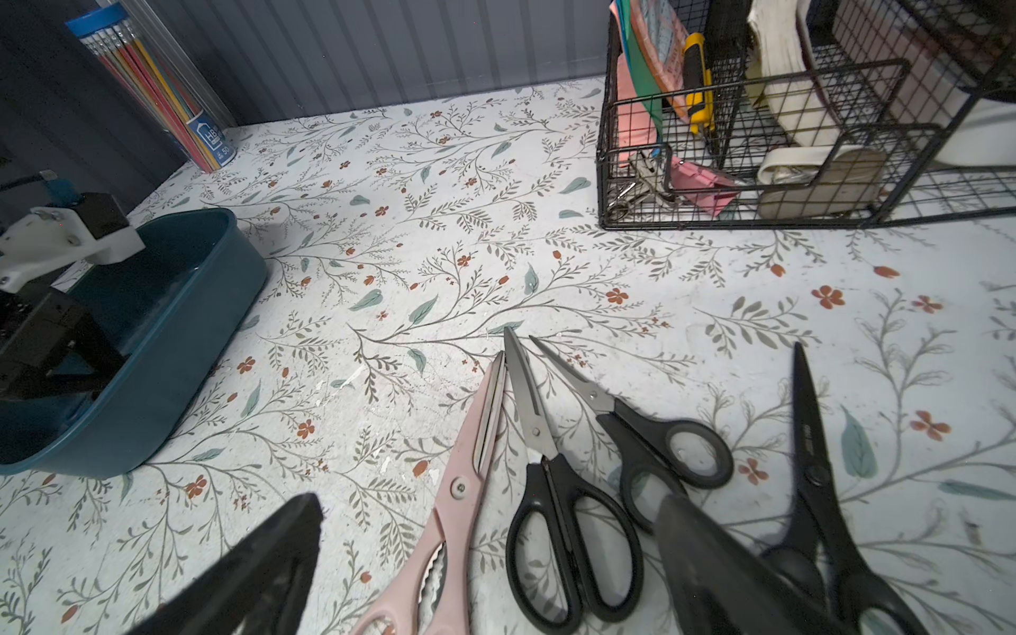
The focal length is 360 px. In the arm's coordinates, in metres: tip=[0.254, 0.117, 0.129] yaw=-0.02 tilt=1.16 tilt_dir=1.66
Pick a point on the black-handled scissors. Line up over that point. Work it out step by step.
Black-handled scissors: pixel (555, 488)
Where the gripper would land: (551, 569)
Gap right in the image ~ 0.006 m
Gap up in the image ~ 0.035 m
Image right, in the arm's axes = (cos(yaw), sin(yaw)) = (cos(-0.02), sin(-0.02)) = (1.000, -0.020)
Image up, in the arm's axes = (-sin(yaw), cos(yaw)) = (0.020, 1.000)
Move = gap right * image right + gap up * image up = 0.006 * (1.000, -0.020) + 0.035 * (0.020, 1.000) = (0.007, 0.035) m
Target = tip + move = (0.254, 0.117) + (0.007, 0.035) = (0.261, 0.152) m
Distance to move = sqrt(0.007**2 + 0.035**2) = 0.036 m
Lined up to begin with (within 0.02 m)? 0.036 >= 0.02, so no
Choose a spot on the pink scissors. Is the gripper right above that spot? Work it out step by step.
Pink scissors: pixel (460, 492)
Where the gripper would land: (551, 569)
Gap right in the image ~ -0.051 m
Gap up in the image ~ 0.035 m
Image right, in the arm's axes = (cos(yaw), sin(yaw)) = (cos(-0.02), sin(-0.02)) = (1.000, -0.020)
Image up, in the arm's axes = (-sin(yaw), cos(yaw)) = (0.020, 1.000)
Move = gap right * image right + gap up * image up = -0.051 * (1.000, -0.020) + 0.035 * (0.020, 1.000) = (-0.050, 0.036) m
Target = tip + move = (0.254, 0.117) + (-0.050, 0.036) = (0.204, 0.153) m
Distance to move = sqrt((-0.050)**2 + 0.036**2) = 0.062 m
Lined up (within 0.02 m)? 0.062 >= 0.02, so no
